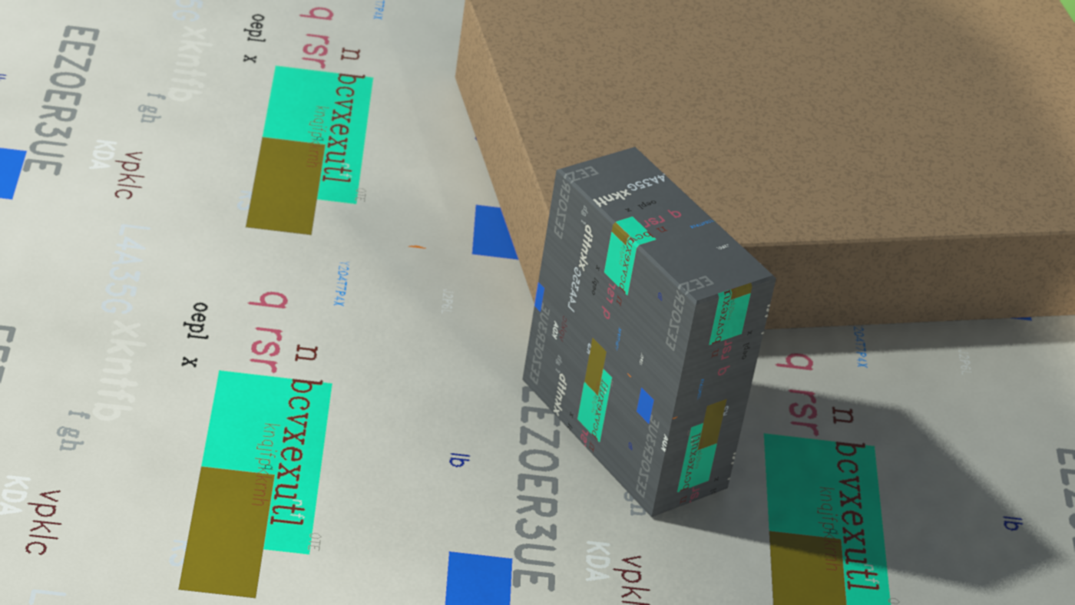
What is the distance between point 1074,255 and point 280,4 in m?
0.30

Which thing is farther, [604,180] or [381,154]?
[381,154]

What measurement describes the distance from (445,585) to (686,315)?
0.336 ft

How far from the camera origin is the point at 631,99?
919 mm

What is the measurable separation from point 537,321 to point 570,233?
0.04 metres

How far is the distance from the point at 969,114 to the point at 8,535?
362mm

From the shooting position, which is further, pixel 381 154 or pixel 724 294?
pixel 381 154

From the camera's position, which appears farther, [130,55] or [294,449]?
[130,55]

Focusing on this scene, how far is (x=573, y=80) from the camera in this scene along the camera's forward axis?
923 mm

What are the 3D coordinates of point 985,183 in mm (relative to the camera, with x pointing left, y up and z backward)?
(-147, 39, -907)

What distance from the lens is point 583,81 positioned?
92.4 centimetres

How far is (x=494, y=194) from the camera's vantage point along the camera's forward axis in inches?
36.55

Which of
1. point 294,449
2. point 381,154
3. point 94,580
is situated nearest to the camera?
point 94,580

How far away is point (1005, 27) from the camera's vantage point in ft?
3.23

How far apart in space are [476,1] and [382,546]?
9.47 inches

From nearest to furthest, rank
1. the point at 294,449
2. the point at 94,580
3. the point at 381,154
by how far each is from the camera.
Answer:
the point at 94,580, the point at 294,449, the point at 381,154

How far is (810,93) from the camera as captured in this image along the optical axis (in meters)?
0.94

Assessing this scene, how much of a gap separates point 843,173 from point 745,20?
0.09m

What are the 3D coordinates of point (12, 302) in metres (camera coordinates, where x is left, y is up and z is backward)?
(0.162, 0.000, -0.852)

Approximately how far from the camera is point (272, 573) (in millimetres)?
775

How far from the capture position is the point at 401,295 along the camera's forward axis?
34.62 inches

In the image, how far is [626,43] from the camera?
945 millimetres

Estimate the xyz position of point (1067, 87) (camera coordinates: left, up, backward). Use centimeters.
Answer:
(-18.4, 7.5, -95.9)
